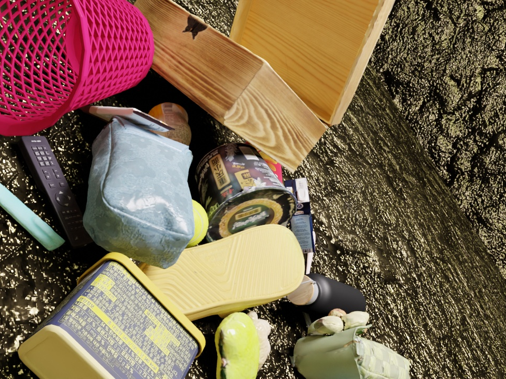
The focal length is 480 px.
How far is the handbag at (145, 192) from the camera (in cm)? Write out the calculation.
Edges: (138, 127), (138, 261)
Actual size parallel to the image plane ≈ 15.2 cm
Apparent size = 261 - 127 = 134 px
Depth = focal length · actual size / apparent size = 480 · 15.2 / 134 = 54.4 cm
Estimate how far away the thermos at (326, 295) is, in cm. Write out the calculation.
Edges: (299, 285), (365, 310)
Actual size parallel to the image plane ≈ 11.1 cm
Apparent size = √((365 - 299)² + (310 - 285)²) = 71 px
Depth = focal length · actual size / apparent size = 480 · 11.1 / 71 = 75.0 cm
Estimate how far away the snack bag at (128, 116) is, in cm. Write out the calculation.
Edges: (80, 109), (174, 129)
Actual size parallel to the image plane ≈ 11.9 cm
Apparent size = √((174 - 80)² + (129 - 109)²) = 96 px
Depth = focal length · actual size / apparent size = 480 · 11.9 / 96 = 59.5 cm
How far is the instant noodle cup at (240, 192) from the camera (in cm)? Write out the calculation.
Edges: (206, 212), (293, 193)
Actual size parallel to the image plane ≈ 13.0 cm
Apparent size = √((293 - 206)² + (212 - 193)²) = 89 px
Depth = focal length · actual size / apparent size = 480 · 13.0 / 89 = 70.1 cm
